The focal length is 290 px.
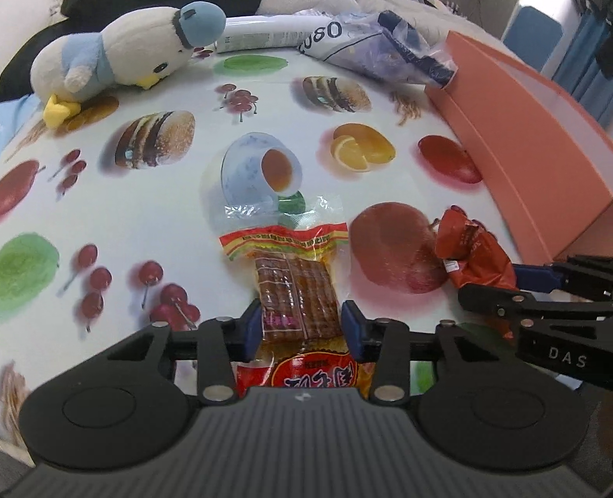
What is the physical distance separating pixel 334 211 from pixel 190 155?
0.137m

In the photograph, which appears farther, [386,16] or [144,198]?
[386,16]

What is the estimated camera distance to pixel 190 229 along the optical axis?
7.68 inches

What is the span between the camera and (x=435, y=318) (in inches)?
7.08

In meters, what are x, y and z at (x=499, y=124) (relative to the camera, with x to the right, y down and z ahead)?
(0.209, -0.132, 0.243)

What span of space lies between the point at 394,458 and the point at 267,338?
101 millimetres

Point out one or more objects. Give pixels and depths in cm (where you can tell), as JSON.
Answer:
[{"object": "white tube", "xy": [265, 32], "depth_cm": 34.7}, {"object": "clear vacuum snack pack", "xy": [295, 294]}, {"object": "crumpled blue-grey plastic bag", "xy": [387, 46], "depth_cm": 29.8}, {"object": "white-and-blue plush bird", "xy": [122, 53], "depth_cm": 22.2}, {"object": "fruit-and-burger print tablecloth", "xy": [122, 212], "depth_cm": 19.3}]

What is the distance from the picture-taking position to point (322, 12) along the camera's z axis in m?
0.421

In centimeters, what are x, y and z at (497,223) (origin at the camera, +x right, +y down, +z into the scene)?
(19.3, -2.4, 24.7)

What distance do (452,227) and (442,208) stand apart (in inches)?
3.06

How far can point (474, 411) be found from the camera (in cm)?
4.8

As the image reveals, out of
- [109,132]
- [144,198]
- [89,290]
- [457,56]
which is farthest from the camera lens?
[457,56]

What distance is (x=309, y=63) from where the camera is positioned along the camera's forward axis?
36.8 centimetres

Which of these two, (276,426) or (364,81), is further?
(364,81)

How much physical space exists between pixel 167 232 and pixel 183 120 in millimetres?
145

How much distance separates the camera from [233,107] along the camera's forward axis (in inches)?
11.10

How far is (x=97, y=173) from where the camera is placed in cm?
21.1

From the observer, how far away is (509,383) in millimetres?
54
